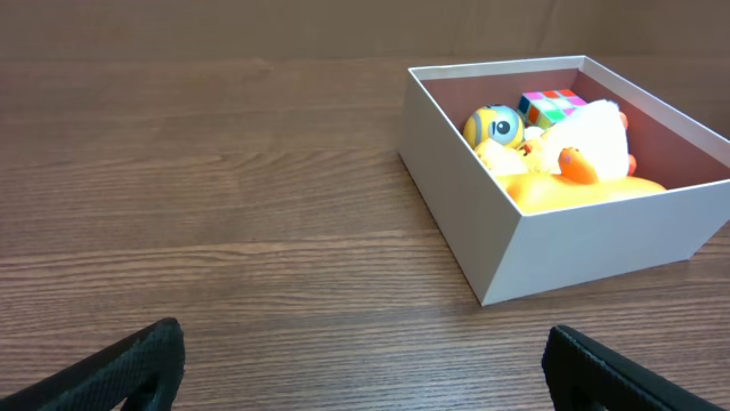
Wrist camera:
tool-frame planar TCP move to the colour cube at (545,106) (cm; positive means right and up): (17, 0)
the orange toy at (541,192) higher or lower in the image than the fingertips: higher
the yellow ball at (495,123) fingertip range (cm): 30
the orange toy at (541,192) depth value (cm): 26
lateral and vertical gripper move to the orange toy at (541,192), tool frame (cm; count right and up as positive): (12, -3)
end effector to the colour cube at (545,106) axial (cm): 29
